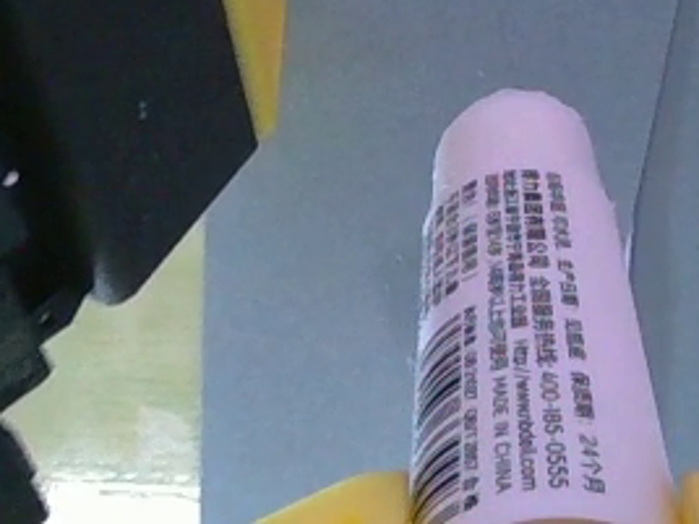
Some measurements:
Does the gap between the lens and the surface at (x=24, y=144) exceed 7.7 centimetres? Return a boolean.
true
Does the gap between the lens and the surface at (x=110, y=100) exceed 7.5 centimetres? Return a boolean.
true
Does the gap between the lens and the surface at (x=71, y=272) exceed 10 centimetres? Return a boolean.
true
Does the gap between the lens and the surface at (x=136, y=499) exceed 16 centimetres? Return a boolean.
true
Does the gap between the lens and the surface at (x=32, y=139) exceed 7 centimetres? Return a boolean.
true
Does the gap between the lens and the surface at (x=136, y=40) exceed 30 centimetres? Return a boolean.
false
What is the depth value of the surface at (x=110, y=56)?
15.1 centimetres
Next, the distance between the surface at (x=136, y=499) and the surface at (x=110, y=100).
11.5 centimetres
